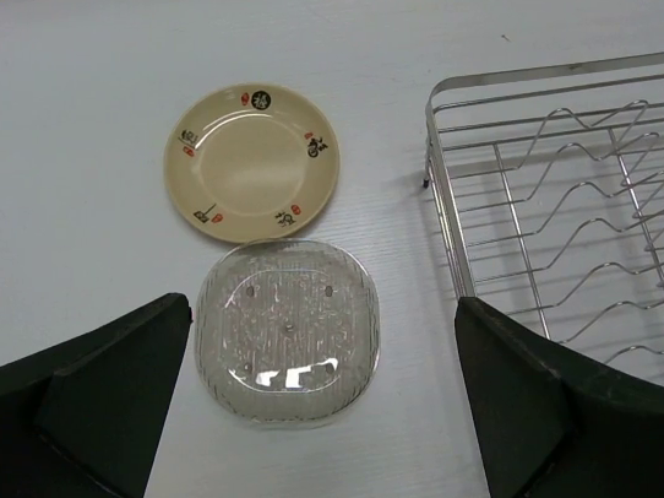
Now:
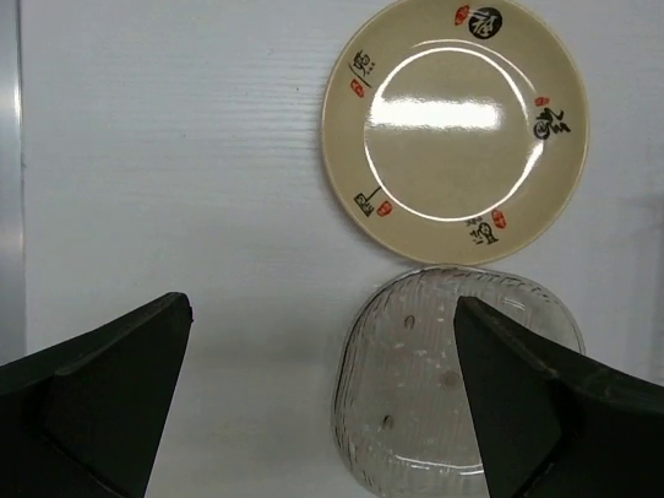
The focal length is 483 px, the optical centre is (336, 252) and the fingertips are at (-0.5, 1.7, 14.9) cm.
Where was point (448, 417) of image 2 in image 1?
[293, 355]
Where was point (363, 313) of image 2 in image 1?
[212, 288]
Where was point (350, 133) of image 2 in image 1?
[187, 177]
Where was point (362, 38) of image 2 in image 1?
[183, 122]
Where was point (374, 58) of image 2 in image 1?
[196, 132]
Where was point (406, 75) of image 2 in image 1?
[218, 137]
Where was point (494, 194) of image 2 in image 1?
[289, 194]
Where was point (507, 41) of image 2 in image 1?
[277, 107]
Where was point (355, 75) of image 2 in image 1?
[185, 144]
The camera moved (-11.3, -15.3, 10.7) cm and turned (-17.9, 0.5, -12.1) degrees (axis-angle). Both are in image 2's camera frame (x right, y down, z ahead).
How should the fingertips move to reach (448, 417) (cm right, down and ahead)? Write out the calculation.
In image 1: (293, 355)
Lens distortion: small
Corrected for the turn = (293, 355) rotated by (17.9, -0.5, 12.1) degrees = (285, 192)
Disparity in y = 192 - 417 = -225 px
Pixels from centre = 192 - 252 = -60 px
Depth = (focal length · move down - pixels from centre · move ahead) / disparity = (483 · (-15.3) - (-60) · 10.7) / (-225) = (-7389.9 - (-642)) / (-225) = -6747.9 / (-225) = 30.0 cm
Right of the camera ≈ 7.1 cm
Down from the camera ≈ 10.3 cm
Offset = (right, down, depth) - fingertips = (7.1, 10.3, 30.0) - (-0.5, 1.7, 14.9) = (7.6, 8.6, 15.1) cm
Between the fingers? no
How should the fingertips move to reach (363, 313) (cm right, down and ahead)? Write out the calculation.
In image 1: (212, 288)
Lens distortion: small
Corrected for the turn = (212, 288) rotated by (17.9, -0.5, 12.1) degrees = (215, 107)
Disparity in y = 107 - 313 = -206 px
Pixels from centre = 107 - 252 = -145 px
Depth = (focal length · move down - pixels from centre · move ahead) / disparity = (483 · (-15.3) - (-145) · 10.7) / (-206) = (-7389.9 - (-1551.5)) / (-206) = -5838.4 / (-206) = 28.3 cm
Right of the camera = (x - centre x) · depth / focal length = (363 - 336) · 28.3 / 483 = 1.6 cm
Down from the camera = (y - centre y) · depth / focal length = (313 - 252) · 28.3 / 483 = 3.6 cm
Offset = (right, down, depth) - fingertips = (1.6, 3.6, 28.3) - (-0.5, 1.7, 14.9) = (2.1, 1.9, 13.4) cm
Between the fingers? no
